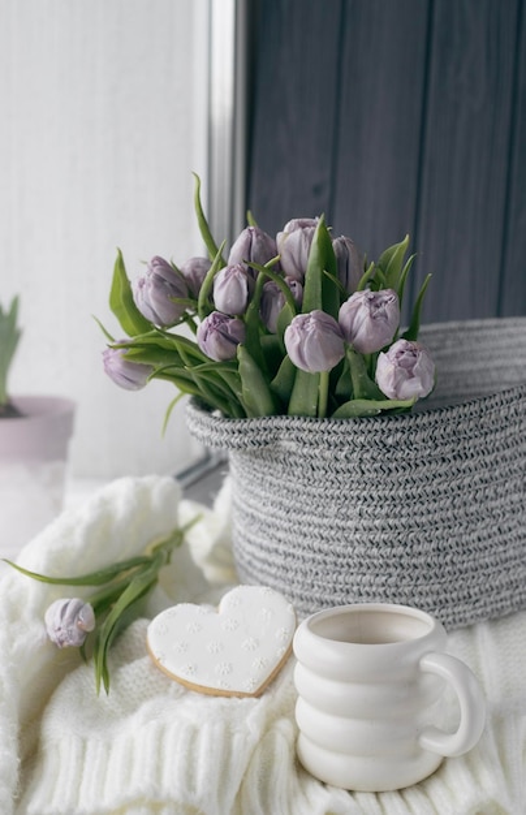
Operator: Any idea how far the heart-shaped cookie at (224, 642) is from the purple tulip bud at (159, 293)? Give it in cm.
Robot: 23.0 centimeters
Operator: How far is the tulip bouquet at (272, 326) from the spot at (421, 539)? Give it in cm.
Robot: 17.5 centimeters
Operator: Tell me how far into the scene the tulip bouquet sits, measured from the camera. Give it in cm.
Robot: 103.3 centimeters
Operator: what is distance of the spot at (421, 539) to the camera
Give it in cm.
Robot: 103.5 centimeters
